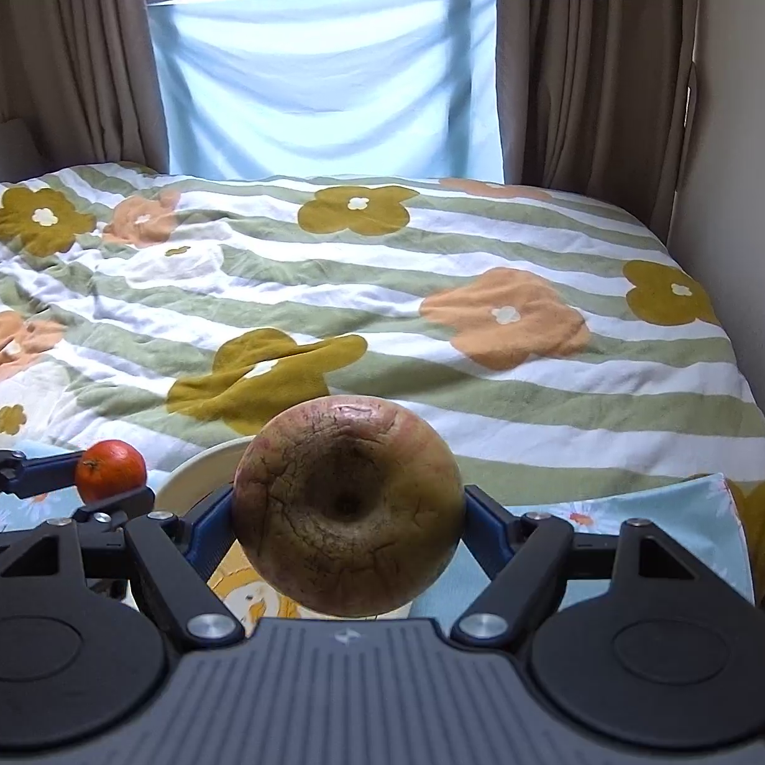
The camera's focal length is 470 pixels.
If the wrinkled reddish-brown apple stays put, which way does the tomato at (110, 470) go to reach it, right or left?
(A) left (B) right
(B) right
Does the wrinkled reddish-brown apple come in narrower than 4cm?
(A) No (B) Yes
(A) No
From the camera's point of view, does the wrinkled reddish-brown apple need to move closer or farther to get to the tomato at (110, 470)?
(A) farther (B) closer
(A) farther
